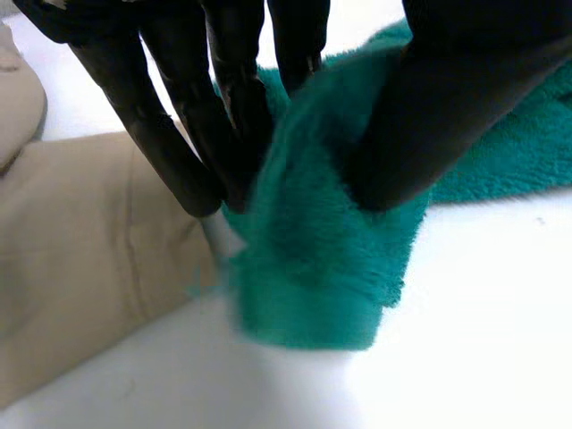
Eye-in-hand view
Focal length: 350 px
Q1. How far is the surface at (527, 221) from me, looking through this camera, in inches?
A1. 5.8 in

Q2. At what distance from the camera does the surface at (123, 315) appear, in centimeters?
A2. 13.8 cm

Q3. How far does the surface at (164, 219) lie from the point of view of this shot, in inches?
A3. 6.4 in

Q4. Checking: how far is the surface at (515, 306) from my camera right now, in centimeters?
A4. 13.0 cm

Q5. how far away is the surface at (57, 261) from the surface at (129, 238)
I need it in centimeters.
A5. 3.1 cm

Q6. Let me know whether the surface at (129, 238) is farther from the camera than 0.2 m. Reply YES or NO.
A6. NO

